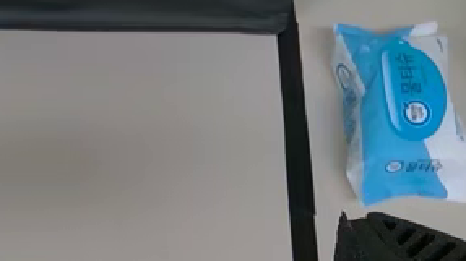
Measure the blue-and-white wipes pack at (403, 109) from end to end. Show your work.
Actual span ~ 12.5 cm
Edges: (393, 31), (415, 194)
Span in pixels = sqrt((415 - 393)**2 + (194 - 31)**2) = 164 px
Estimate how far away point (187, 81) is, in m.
0.516
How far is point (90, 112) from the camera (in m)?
0.503
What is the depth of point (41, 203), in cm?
47.0
